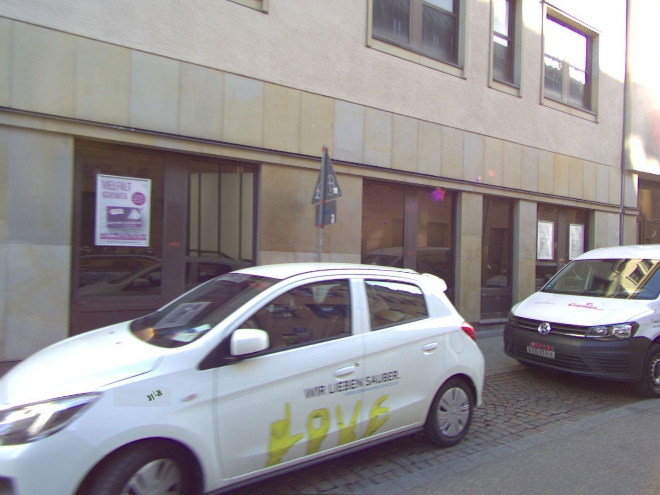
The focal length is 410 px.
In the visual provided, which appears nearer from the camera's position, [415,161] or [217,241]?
[217,241]

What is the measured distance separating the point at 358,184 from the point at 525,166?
4594 millimetres

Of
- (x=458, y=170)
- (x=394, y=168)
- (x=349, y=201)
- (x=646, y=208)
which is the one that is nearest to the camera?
(x=349, y=201)

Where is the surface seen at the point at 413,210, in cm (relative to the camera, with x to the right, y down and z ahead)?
(159, -67, 778)

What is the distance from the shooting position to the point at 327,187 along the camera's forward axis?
615cm

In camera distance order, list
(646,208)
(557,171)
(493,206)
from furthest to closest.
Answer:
(646,208) > (557,171) > (493,206)

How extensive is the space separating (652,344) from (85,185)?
24.8ft

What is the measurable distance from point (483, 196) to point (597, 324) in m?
4.31

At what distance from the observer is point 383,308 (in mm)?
3858

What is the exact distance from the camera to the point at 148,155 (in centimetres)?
547

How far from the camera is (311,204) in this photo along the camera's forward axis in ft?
21.2

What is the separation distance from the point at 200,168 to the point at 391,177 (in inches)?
130

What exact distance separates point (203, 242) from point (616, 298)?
17.6ft

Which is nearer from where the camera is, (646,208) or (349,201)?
(349,201)

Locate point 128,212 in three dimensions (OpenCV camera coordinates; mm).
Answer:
(-2641, -435, 5230)

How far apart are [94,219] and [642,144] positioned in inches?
539

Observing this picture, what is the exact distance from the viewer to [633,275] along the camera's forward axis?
7659 millimetres

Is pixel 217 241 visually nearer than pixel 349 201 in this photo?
Yes

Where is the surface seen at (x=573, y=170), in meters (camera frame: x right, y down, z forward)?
(6.00, -1.81, 10.20)

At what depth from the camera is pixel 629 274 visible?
7.65 metres

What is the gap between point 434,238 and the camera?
8039mm

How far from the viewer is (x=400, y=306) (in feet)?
12.0

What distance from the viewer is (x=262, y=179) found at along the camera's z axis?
606 cm
